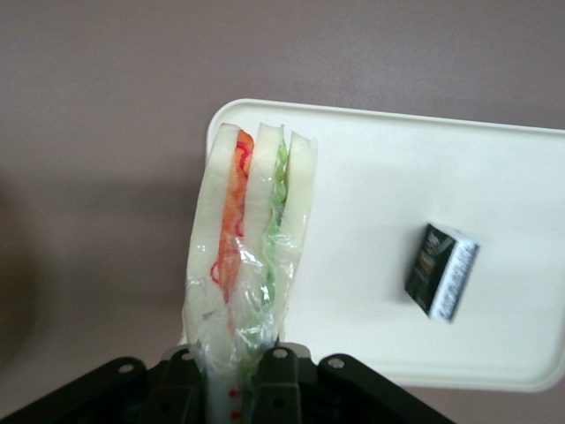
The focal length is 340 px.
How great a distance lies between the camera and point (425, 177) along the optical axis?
1.039 ft

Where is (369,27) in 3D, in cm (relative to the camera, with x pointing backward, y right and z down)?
(-28.9, 7.2, -16.0)

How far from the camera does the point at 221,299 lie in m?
0.136

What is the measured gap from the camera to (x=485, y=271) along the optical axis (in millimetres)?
338

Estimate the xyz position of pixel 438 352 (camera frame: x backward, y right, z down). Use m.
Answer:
(-0.355, 0.160, 0.141)

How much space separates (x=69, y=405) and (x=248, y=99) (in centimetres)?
25.6

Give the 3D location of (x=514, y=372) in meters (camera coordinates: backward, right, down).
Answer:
(-0.363, 0.244, 0.166)

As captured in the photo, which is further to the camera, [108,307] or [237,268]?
[108,307]

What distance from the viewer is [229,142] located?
17.5cm

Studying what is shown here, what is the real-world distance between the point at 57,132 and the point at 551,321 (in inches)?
20.17

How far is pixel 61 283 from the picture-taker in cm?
33.2

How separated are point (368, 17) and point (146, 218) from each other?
0.869ft

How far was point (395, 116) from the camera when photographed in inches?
11.91

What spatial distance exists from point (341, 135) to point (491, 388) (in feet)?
1.032

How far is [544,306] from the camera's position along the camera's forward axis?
348 mm

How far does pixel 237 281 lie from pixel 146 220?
212mm

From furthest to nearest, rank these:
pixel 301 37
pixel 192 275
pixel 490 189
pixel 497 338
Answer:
pixel 497 338 > pixel 490 189 > pixel 301 37 > pixel 192 275

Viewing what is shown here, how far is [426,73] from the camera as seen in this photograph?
11.75 inches

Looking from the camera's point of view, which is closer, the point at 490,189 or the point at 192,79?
the point at 192,79

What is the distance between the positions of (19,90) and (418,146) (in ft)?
1.158

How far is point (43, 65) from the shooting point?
11.38 inches

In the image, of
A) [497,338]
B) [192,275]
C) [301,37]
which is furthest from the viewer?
[497,338]
